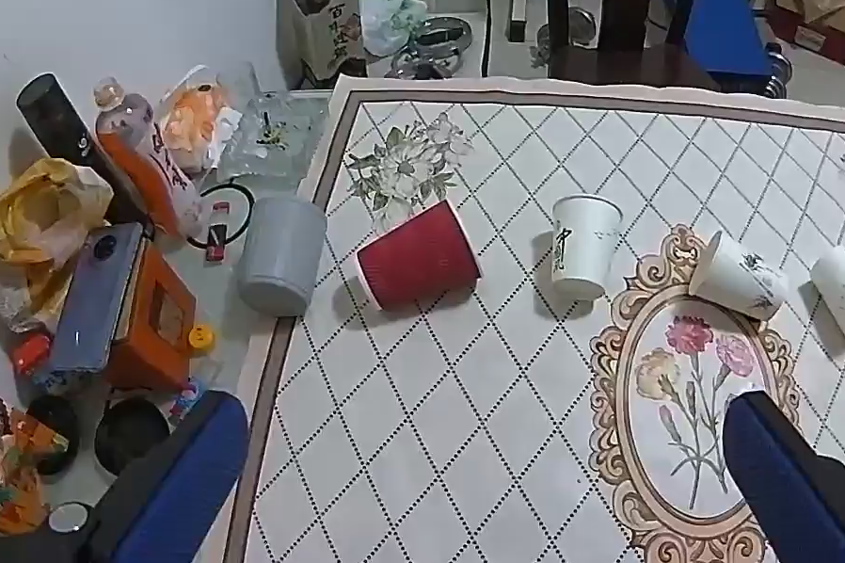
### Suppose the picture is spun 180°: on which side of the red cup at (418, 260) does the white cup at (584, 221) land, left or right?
Left

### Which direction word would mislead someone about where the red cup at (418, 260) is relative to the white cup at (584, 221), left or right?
Right

